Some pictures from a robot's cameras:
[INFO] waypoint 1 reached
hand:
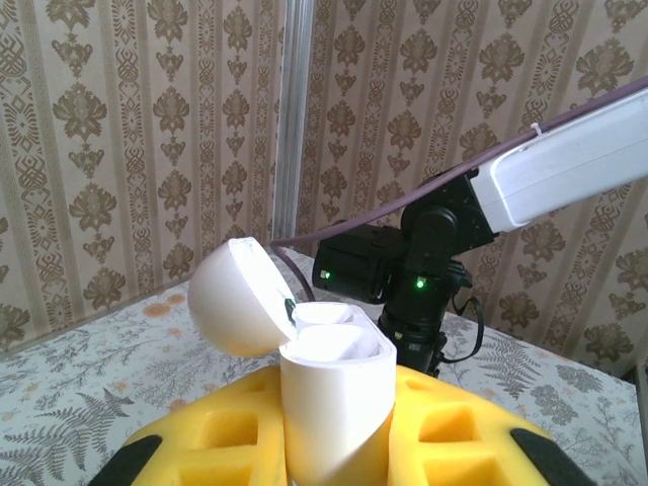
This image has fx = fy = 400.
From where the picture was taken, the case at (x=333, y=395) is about 6.3cm away.
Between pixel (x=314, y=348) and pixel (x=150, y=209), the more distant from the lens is pixel (x=150, y=209).
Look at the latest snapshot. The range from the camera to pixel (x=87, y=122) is 53.5cm.
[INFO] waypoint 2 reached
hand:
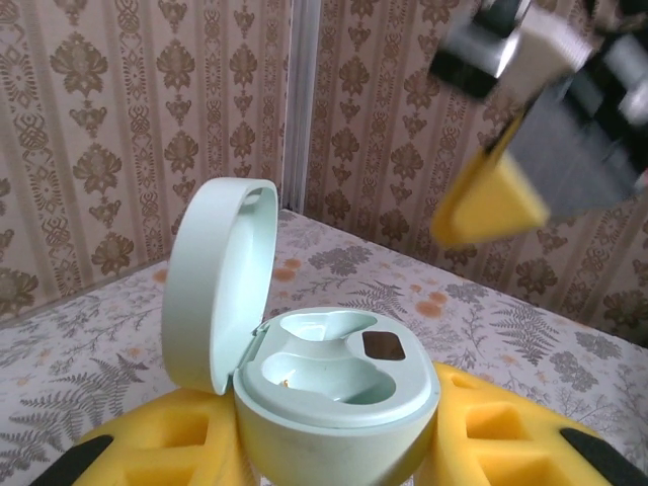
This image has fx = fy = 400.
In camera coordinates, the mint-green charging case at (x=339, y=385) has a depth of 7.6cm.
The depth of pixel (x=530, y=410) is 6.7cm.
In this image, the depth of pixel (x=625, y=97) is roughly 16.8cm.
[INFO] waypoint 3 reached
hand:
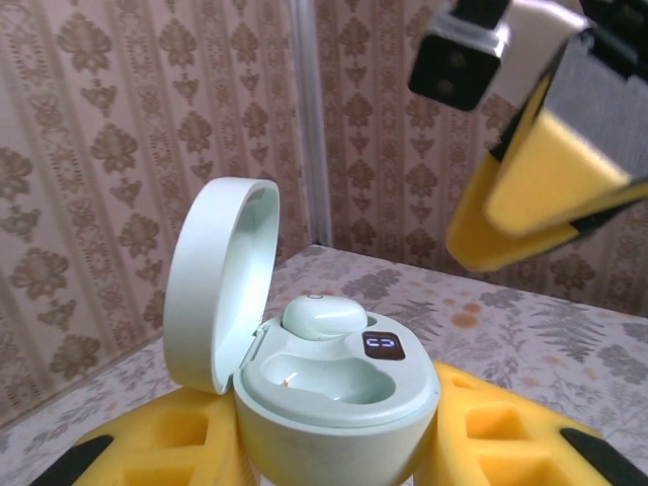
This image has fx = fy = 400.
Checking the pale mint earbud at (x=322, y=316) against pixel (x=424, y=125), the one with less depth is the pale mint earbud at (x=322, y=316).
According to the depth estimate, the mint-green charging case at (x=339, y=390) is 7.5cm from the camera.
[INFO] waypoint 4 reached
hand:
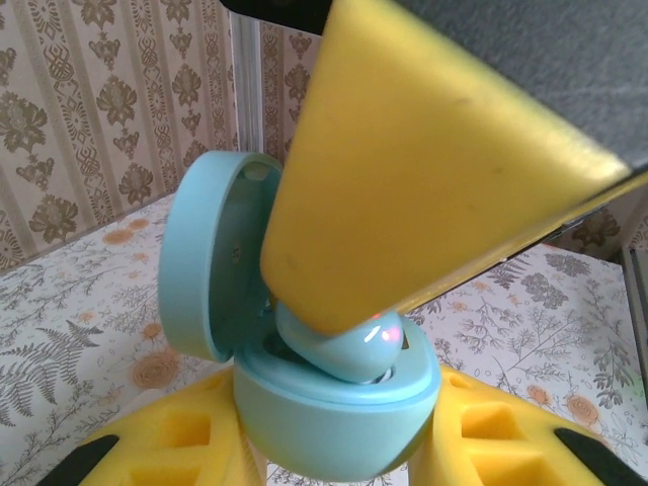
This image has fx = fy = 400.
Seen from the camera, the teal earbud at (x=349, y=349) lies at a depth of 5.7cm.
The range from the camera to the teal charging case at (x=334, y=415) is 5.7cm.
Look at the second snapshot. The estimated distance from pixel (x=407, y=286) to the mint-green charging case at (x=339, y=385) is 60.4cm.
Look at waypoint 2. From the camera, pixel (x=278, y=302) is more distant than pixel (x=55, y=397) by 18.3cm.
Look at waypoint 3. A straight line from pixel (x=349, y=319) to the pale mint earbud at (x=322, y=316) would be 0.7cm long.
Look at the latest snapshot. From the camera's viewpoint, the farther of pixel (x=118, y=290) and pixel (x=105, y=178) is pixel (x=105, y=178).
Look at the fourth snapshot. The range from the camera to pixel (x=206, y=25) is 69.4cm.
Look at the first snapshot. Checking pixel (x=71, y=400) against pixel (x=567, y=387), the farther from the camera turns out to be pixel (x=567, y=387).
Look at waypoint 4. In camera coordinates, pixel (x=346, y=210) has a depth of 4.6cm.
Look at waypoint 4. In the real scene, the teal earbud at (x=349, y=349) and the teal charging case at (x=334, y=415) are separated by 1.0cm, point to point.
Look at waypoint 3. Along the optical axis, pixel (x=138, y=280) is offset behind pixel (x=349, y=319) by 53.5cm.
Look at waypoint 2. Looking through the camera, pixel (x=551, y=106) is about 17.1cm away.
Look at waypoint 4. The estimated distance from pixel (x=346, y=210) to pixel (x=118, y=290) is 50.3cm.
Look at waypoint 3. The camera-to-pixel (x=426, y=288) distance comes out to 71.2cm.
